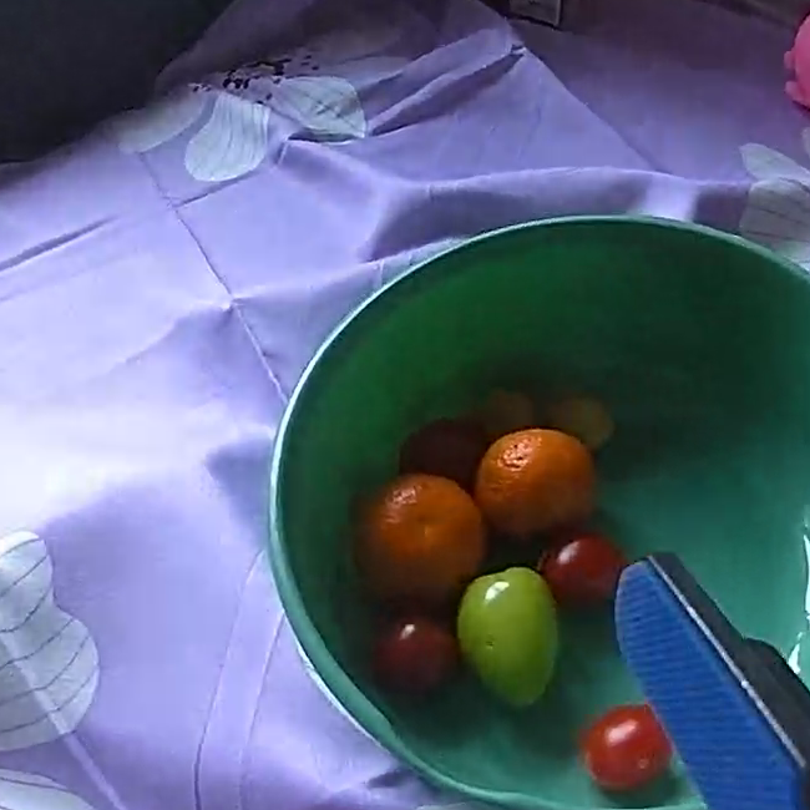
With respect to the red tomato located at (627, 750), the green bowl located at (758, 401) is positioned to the right in the frame.
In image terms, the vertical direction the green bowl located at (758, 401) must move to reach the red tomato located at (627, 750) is down.
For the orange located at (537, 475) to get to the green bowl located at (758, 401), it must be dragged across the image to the right.
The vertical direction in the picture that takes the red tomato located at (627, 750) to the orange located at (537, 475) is up.
